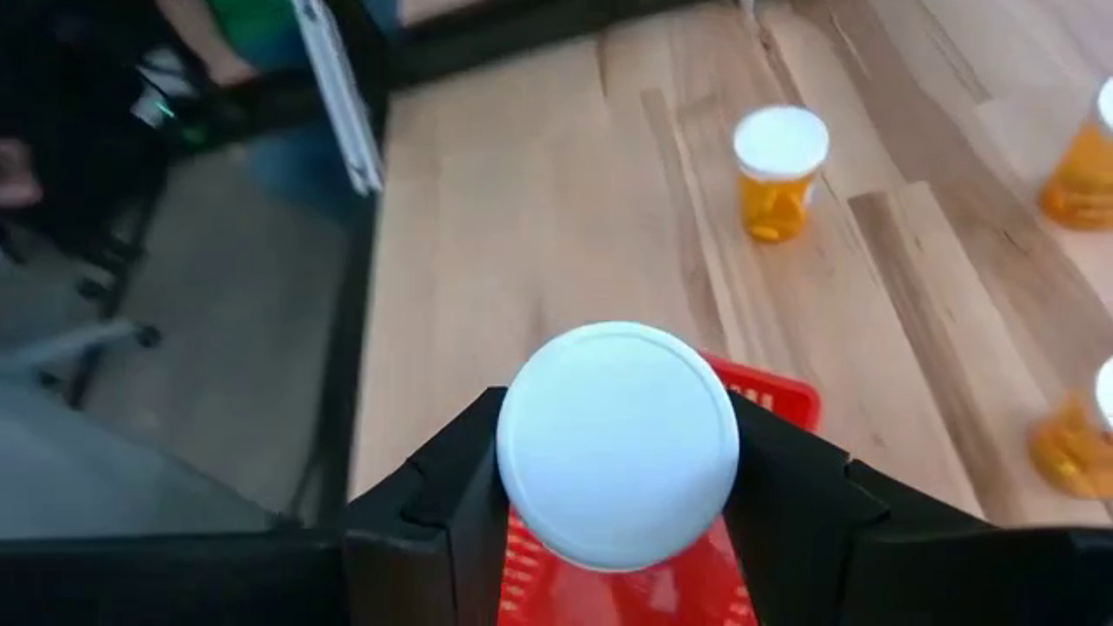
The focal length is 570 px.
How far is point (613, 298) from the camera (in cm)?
34.1
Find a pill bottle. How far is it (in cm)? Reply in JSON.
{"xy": [783, 139], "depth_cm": 28.3}
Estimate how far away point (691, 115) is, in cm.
39.4
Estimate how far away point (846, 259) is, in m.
0.313
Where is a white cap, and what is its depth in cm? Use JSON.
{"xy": [616, 437], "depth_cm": 8.2}
